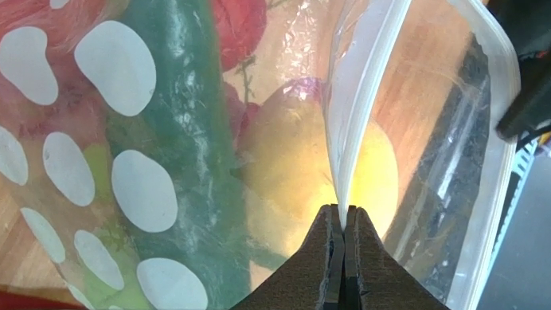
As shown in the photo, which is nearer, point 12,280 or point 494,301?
point 12,280

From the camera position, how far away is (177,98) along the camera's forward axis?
0.153 meters

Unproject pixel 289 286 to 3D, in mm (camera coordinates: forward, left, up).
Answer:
(89, -3, -23)

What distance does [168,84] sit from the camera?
15.3 centimetres

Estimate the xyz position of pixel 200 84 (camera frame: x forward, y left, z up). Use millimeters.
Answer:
(152, 21, 20)

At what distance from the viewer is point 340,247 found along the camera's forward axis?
11.1 centimetres

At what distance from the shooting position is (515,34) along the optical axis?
211 mm

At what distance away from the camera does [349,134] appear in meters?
0.127

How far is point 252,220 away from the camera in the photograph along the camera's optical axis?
0.512ft

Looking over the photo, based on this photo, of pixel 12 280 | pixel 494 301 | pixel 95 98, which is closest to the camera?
pixel 95 98

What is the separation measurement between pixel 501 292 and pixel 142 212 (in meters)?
0.518

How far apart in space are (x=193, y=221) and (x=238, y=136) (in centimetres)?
2.9

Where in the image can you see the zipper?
[365,103]

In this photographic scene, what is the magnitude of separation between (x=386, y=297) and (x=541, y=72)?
137 mm

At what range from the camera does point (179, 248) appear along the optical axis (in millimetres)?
163

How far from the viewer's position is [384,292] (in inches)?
3.32

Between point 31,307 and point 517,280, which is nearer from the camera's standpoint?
point 31,307
